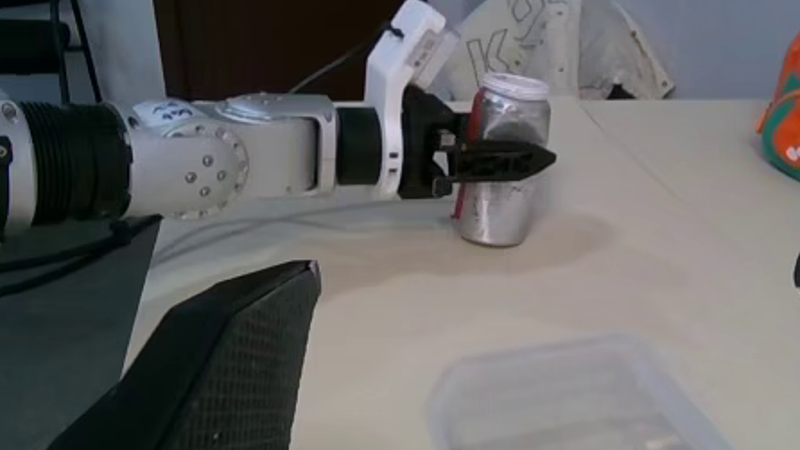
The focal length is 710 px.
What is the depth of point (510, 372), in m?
0.36
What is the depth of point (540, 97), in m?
0.46
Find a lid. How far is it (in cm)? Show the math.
Pixel: (515, 86)
Endpoints: (481, 79), (548, 94)
Apparent span = √((548 − 481)² + (94 − 79)²) = 69 px
Physical span ≈ 4.4 cm
Distance = focal length × physical span / apparent span = 710 × 4.4 / 69 = 45.3 cm
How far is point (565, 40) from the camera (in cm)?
139.9
